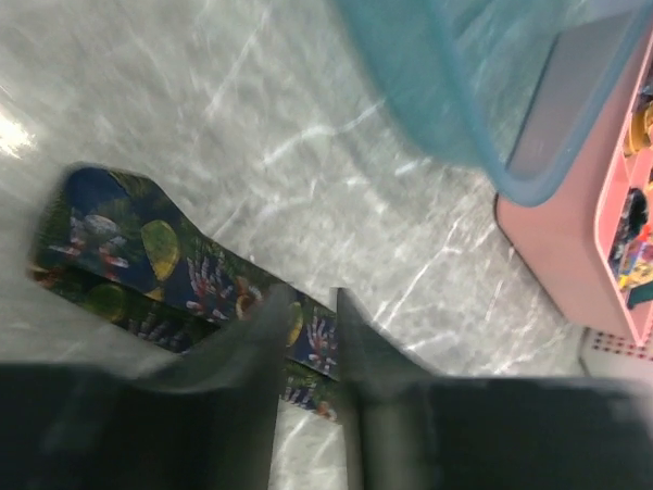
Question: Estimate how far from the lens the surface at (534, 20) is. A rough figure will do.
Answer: 14 inches.

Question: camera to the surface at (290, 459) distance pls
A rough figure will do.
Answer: 10 inches.

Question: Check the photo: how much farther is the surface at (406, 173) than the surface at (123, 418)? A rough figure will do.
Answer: 10 inches.

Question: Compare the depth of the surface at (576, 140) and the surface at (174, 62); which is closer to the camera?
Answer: The surface at (174, 62).

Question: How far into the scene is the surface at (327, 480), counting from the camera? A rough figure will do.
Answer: 11 inches.

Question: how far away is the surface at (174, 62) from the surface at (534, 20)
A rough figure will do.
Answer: 13 inches.

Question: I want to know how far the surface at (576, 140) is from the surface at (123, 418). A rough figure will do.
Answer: 12 inches.

